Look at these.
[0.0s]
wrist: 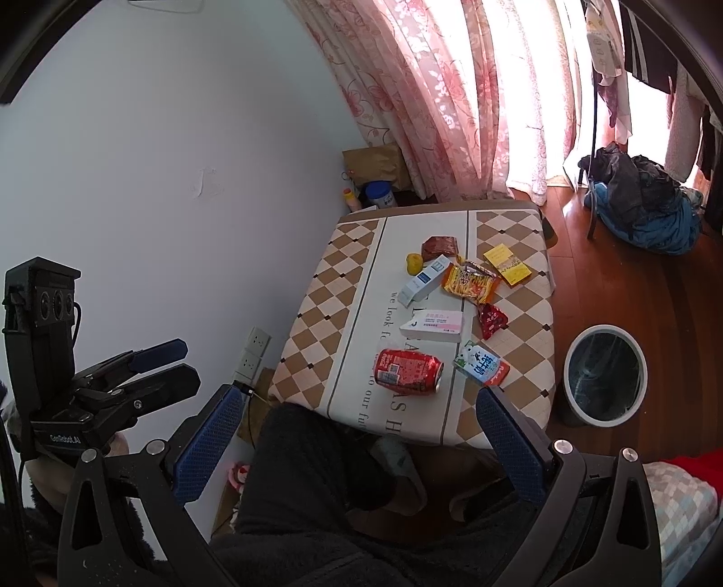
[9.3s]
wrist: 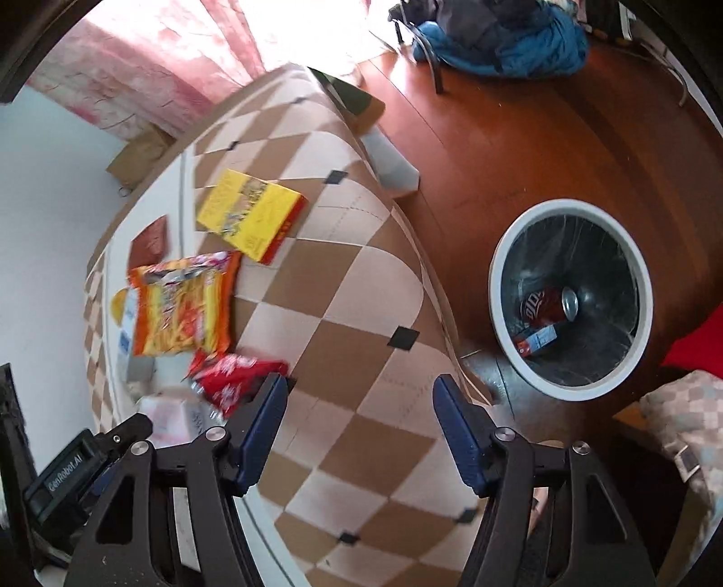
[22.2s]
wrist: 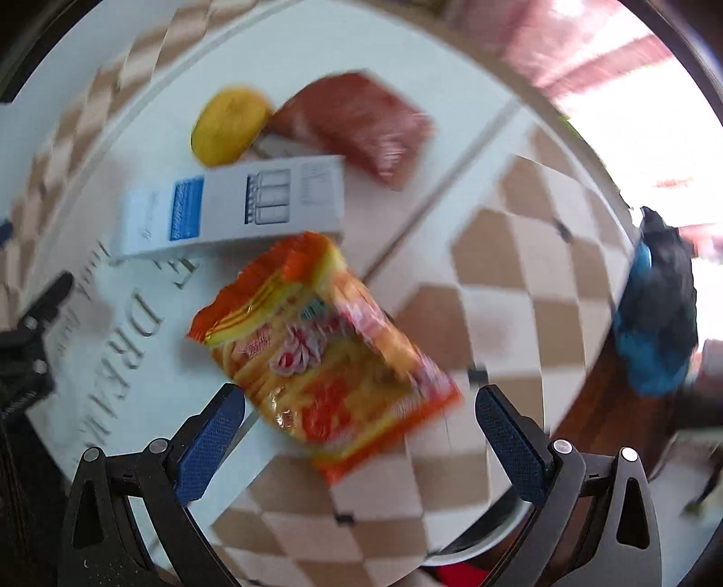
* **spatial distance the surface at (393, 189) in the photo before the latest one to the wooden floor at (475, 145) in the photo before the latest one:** 27.0 cm.
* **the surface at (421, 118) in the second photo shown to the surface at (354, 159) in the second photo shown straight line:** 64.8 cm.
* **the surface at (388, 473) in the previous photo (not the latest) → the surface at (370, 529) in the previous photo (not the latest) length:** 5.0 cm.
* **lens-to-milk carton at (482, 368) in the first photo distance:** 40.9 cm.
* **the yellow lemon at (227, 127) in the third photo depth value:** 11.0 cm.
